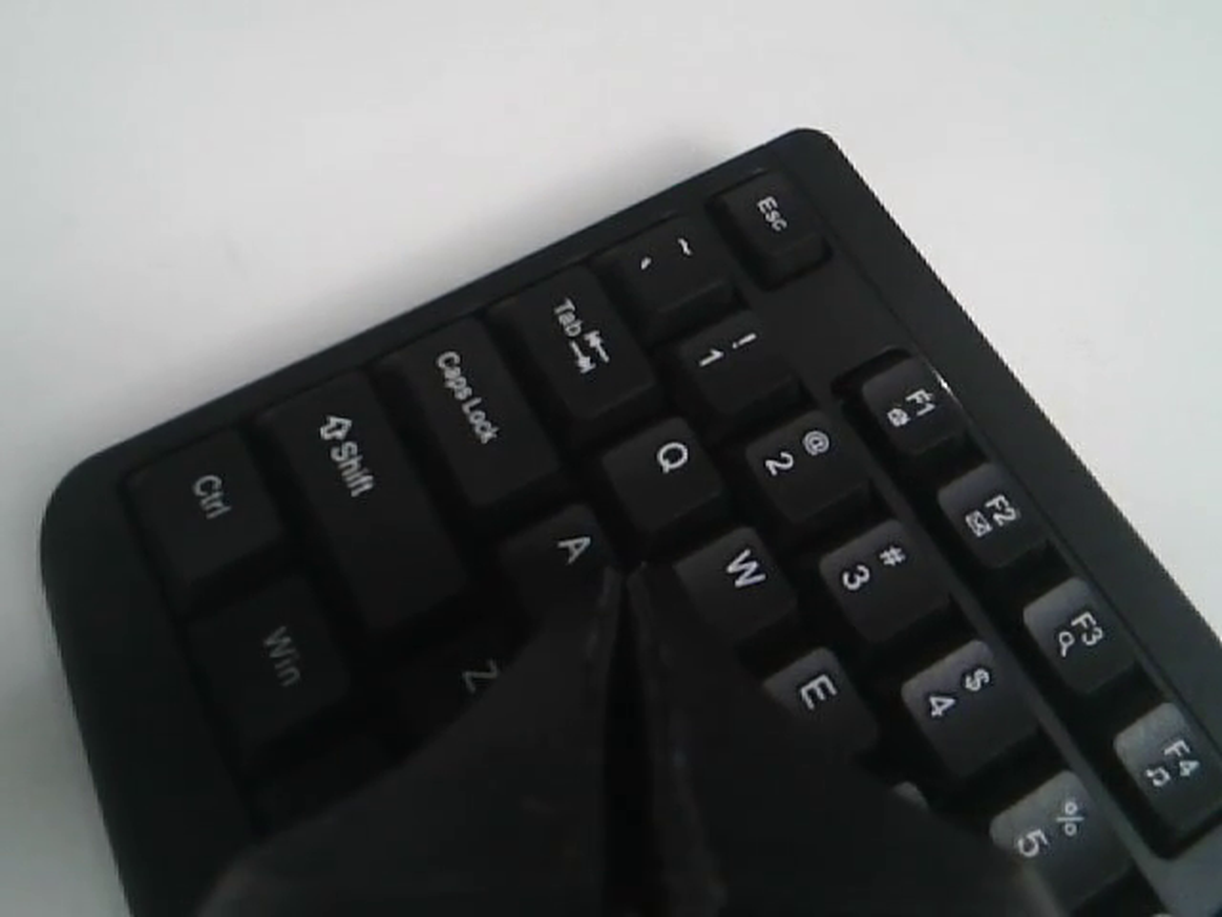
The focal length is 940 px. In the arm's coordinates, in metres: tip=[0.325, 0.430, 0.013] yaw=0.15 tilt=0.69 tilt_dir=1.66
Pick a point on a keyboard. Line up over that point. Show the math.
Keyboard: pixel (728, 386)
Where the gripper would land: (618, 688)
Error right in the picture ≈ 0.017 m
Error up in the picture ≈ 0.044 m
Picture right, in the arm's axes = (cos(yaw), sin(yaw)) = (cos(0.15), sin(0.15)) = (0.989, 0.149)
Picture up, in the arm's axes = (-sin(yaw), cos(yaw)) = (-0.149, 0.989)
Move = error right × picture right + error up × picture up = 0.017 × (0.989, 0.149) + 0.044 × (-0.149, 0.989) = (0.010, 0.046) m
Goal = tip + move = (0.325, 0.430) + (0.010, 0.046) = (0.335, 0.476) m
Length of the move = √(0.010² + 0.046²) = 0.047 m
Already lined up (within 0.02 m)? 0.047 ≥ 0.02, so no
